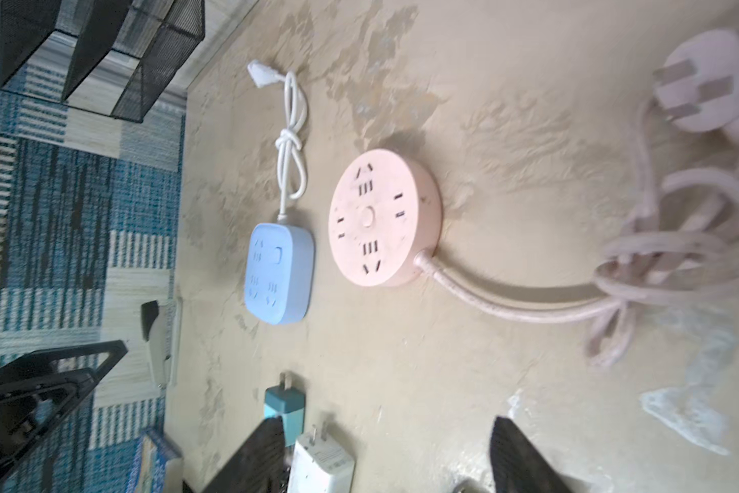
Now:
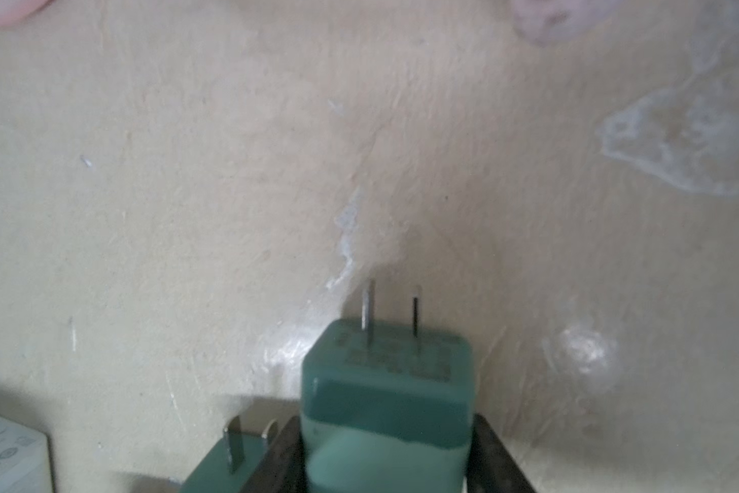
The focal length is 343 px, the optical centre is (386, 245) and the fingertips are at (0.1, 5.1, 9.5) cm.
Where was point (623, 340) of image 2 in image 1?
out of view
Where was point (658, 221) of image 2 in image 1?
[680, 455]
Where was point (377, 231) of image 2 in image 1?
[527, 411]
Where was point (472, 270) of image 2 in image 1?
[576, 449]
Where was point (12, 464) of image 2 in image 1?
[344, 468]
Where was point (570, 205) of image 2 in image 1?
[628, 430]
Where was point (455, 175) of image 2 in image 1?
[567, 397]
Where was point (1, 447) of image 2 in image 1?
[340, 457]
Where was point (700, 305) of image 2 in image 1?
out of view
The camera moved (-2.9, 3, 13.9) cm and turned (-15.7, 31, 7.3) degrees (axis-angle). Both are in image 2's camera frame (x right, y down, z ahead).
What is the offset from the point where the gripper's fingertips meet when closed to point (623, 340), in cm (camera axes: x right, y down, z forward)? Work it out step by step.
Match in image 1: out of view, so can't triangulate
Estimated depth ≈ 9.0 cm
Right of the camera ≈ 6.2 cm
Down from the camera ≈ 2.3 cm
Offset = (right, down, depth) − fingertips = (6.2, 2.3, 9.0) − (0.1, 5.1, 9.5) = (6.1, -2.8, -0.5) cm
If I closed now, would that point be between the fingertips? no
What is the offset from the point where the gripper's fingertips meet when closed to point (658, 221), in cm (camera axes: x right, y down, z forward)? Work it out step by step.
Match in image 1: (680, 455)
Lens distortion: small
With the camera's turn undone = (680, 455) rotated by (15.7, -31, -7.3) degrees = (443, 293)
Parallax in x = 443 − 658 = -215 px
Pixels from centre = 443 − 386 = 57 px
Depth = (focal length × move right − pixels from centre × move ahead) / parallax = (343 × (-2.9) − 57 × 13.9) / (-215) = (-994.7 − 792.3) / (-215) = -1787 / (-215) = 8.3 cm
Right of the camera = (x − centre x) × depth / focal length = (658 − 386) × 8.3 / 343 = 6.6 cm
Down from the camera = (y − centre y) × depth / focal length = (221 − 245) × 8.3 / 343 = -0.6 cm
Offset = (right, down, depth) − fingertips = (6.6, -0.6, 8.3) − (0.1, 5.1, 9.5) = (6.5, -5.7, -1.2) cm
If I closed now, would that point be between the fingertips? no
